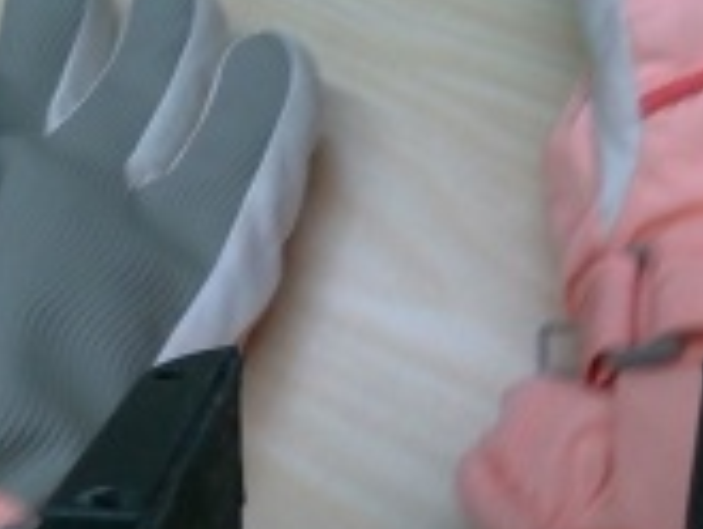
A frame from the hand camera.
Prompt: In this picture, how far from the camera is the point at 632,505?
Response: It's roughly 0.129 m from the lens.

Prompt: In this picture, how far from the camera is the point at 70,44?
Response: It's roughly 0.223 m from the lens.

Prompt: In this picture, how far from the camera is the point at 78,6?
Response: It's roughly 0.227 m from the lens.

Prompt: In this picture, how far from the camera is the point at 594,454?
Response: It's roughly 0.140 m from the lens.

